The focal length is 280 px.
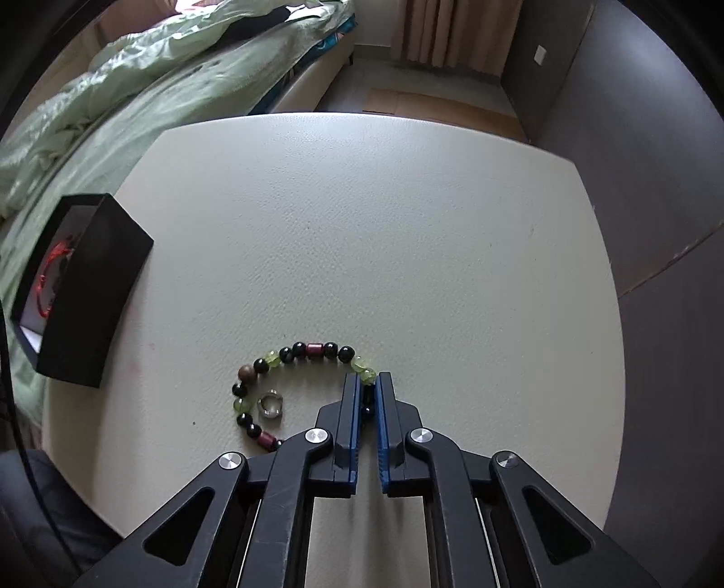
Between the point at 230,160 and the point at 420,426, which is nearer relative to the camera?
the point at 420,426

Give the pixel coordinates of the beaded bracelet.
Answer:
[288, 358]

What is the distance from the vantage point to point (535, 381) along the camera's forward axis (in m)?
0.121

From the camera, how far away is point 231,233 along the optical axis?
6.04 inches

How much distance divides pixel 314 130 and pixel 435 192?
11.2 cm

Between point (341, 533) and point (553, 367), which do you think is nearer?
point (341, 533)

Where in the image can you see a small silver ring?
(270,404)

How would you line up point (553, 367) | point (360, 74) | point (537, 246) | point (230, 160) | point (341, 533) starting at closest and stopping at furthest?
point (341, 533) < point (553, 367) < point (537, 246) < point (230, 160) < point (360, 74)

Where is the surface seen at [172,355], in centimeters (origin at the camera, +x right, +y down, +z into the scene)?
(-10.8, 2.5, 12.8)

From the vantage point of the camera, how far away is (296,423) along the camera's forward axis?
0.118 m

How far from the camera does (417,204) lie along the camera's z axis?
0.158 m

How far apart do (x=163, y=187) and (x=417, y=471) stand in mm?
258

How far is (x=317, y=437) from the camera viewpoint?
0.077 meters

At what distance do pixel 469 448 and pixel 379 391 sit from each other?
0.181 ft

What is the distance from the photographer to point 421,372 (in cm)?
12.5

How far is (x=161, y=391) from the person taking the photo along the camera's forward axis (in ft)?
0.395

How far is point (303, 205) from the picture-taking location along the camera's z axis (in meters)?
0.159

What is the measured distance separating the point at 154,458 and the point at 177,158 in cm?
24.2

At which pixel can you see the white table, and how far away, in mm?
[362,226], 153 mm

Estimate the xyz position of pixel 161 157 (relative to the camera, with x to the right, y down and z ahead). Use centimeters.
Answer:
(-20.0, -15.0, 18.8)
